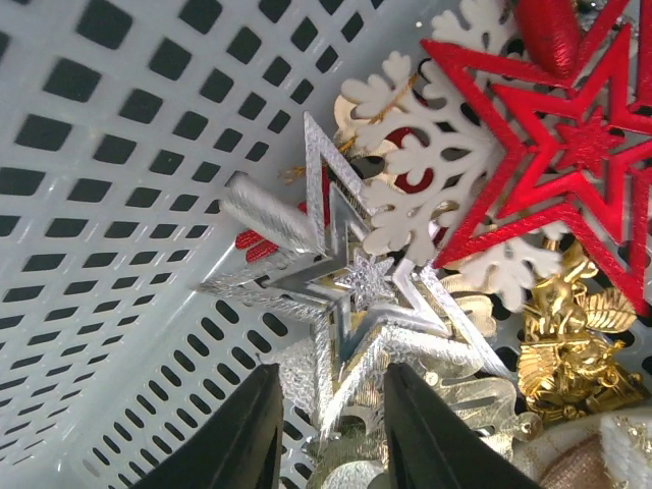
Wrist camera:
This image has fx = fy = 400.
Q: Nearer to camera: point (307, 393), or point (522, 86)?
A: point (522, 86)
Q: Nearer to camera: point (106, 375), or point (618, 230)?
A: point (618, 230)
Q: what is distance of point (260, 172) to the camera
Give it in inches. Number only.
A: 4.7
